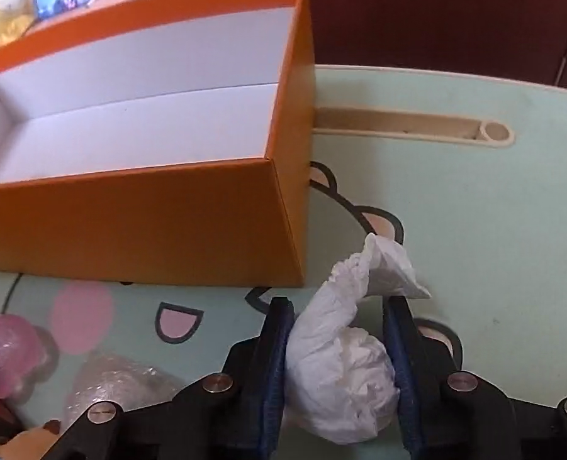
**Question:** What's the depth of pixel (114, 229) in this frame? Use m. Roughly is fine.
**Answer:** ~0.11 metres

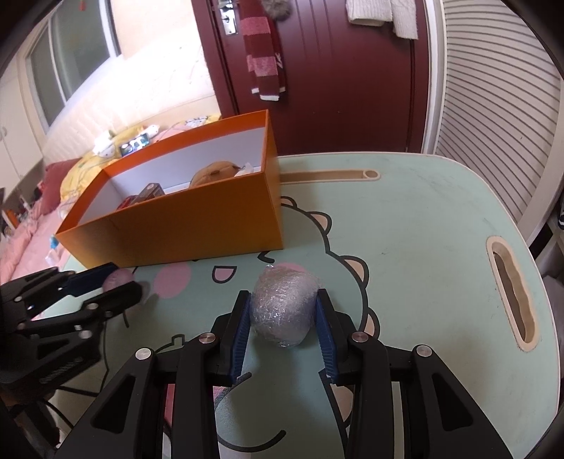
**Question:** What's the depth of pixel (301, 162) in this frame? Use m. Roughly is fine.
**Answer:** ~0.24 metres

